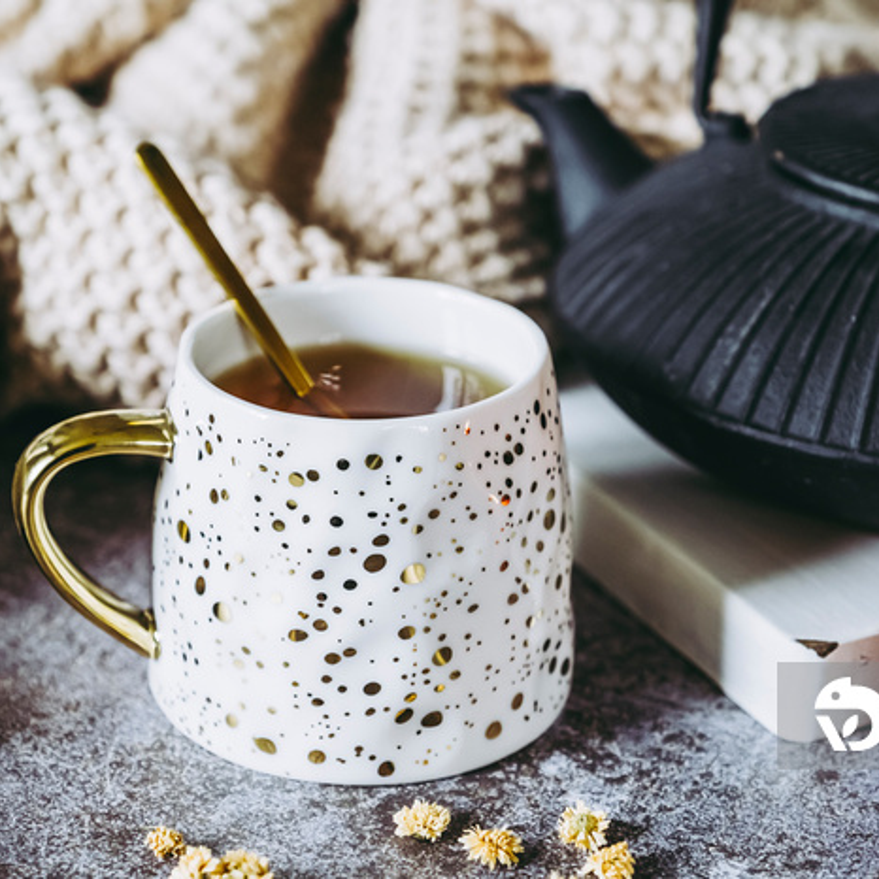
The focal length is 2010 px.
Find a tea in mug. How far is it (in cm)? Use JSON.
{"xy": [361, 383], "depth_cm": 47.3}
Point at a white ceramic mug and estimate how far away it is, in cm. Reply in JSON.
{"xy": [346, 547], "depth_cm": 42.2}
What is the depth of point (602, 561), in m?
0.531
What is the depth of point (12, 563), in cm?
53.0
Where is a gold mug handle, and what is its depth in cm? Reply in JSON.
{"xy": [36, 523], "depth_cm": 44.8}
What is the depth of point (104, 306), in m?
0.535
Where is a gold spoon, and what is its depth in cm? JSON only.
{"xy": [227, 272], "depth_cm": 45.1}
